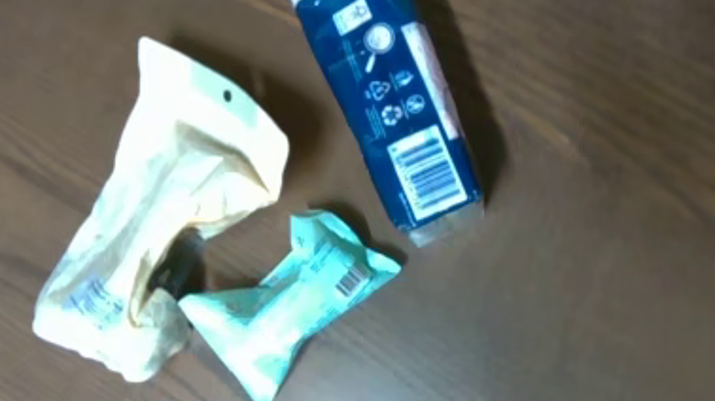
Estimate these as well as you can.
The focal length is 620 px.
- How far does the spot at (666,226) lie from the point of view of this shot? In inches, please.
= 15.0
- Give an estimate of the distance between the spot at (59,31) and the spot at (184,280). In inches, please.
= 8.7
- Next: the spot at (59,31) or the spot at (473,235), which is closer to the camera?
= spot at (473,235)
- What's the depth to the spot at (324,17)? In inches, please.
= 14.9
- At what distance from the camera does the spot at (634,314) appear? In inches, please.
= 14.7
